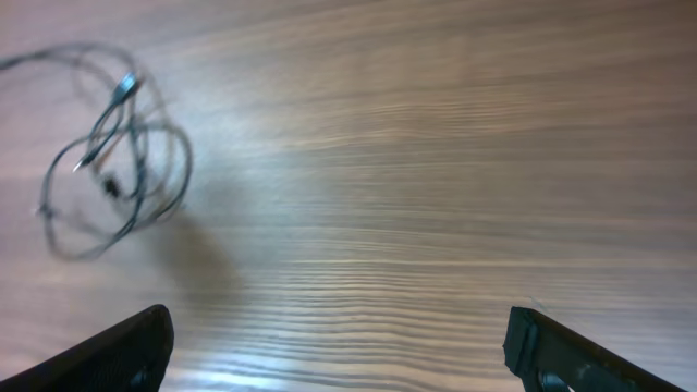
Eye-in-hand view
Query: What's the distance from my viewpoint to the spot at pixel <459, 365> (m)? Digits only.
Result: 0.328
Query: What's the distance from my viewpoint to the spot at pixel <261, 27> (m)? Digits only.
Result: 0.405
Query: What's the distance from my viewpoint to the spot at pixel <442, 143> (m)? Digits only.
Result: 0.343
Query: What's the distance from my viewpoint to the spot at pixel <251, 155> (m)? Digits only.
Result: 0.399
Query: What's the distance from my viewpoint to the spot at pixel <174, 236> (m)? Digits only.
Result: 0.422
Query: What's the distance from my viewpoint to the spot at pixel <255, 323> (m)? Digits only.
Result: 0.387
